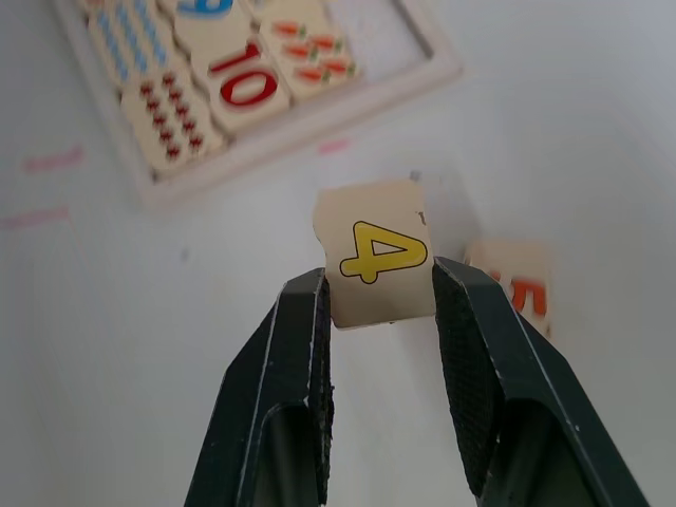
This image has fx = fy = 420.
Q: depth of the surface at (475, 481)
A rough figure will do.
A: ~7 centimeters
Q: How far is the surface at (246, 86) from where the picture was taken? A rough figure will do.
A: ~15 centimeters
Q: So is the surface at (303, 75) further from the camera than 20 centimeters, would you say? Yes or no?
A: No
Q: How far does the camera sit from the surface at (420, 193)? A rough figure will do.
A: ~10 centimeters
